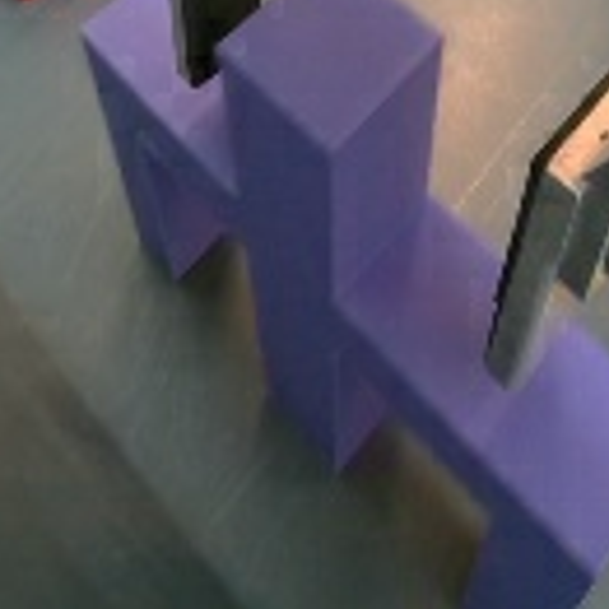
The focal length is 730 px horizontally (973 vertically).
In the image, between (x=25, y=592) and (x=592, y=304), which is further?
(x=592, y=304)

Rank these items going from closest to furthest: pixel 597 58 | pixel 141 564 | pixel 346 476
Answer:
pixel 141 564, pixel 346 476, pixel 597 58

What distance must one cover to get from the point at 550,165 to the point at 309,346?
0.08m

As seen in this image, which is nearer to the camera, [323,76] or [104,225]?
[323,76]

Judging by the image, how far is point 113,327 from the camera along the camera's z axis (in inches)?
9.10

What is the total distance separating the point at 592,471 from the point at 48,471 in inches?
4.93

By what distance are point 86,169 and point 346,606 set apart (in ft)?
0.49

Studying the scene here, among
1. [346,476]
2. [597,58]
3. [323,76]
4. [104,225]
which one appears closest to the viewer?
[323,76]

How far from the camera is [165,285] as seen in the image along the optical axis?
237 millimetres

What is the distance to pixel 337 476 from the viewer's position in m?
0.21

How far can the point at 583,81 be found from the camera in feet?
0.87

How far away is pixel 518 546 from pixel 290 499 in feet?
0.25

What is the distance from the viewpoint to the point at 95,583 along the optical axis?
16.0 centimetres

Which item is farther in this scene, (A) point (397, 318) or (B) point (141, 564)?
(B) point (141, 564)

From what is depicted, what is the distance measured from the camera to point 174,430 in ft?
0.70

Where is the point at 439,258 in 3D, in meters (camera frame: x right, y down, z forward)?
(0.029, -0.007, 0.155)

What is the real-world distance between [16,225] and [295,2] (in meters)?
0.15

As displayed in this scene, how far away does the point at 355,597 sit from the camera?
0.19 m

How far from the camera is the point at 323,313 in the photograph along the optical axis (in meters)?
0.16

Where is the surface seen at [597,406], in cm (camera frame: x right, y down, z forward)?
(5.6, 1.5, 13.8)

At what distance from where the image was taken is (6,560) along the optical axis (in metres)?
0.15

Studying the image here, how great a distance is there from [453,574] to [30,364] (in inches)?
4.96

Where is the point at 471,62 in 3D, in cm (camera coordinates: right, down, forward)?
(6.3, -6.8, 27.2)
